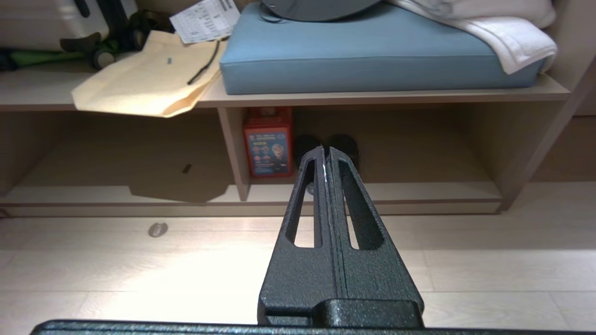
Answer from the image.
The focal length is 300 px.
closer to camera (pixel [108, 224] vs pixel [38, 307]):
pixel [38, 307]
distance from camera to pixel [247, 162]:
95.8 cm
camera depth of pixel [528, 14]:
70.6 cm
depth of pixel [285, 138]:
90.9 cm
